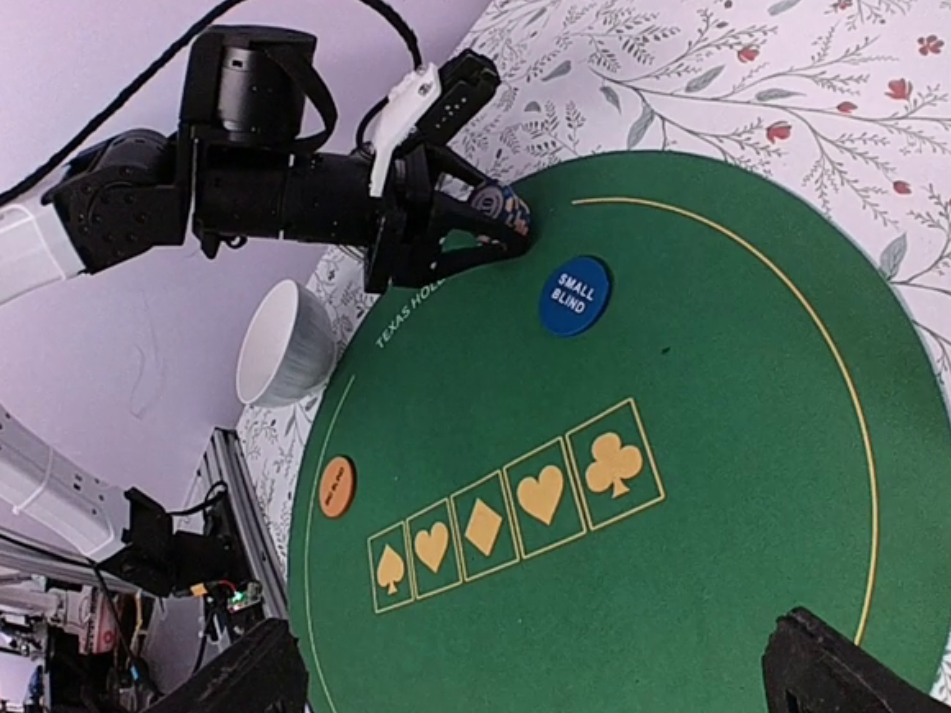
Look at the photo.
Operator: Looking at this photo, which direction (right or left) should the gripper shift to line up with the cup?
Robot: left
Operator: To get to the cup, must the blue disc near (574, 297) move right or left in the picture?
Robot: left
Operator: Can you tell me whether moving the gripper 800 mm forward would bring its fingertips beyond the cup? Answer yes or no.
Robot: yes
